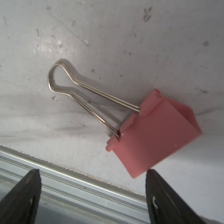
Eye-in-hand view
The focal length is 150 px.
### Sideways and up-down adjustment to point the claw at the pink clip near <155, 135>?
right 0.033 meters, up 0.035 meters

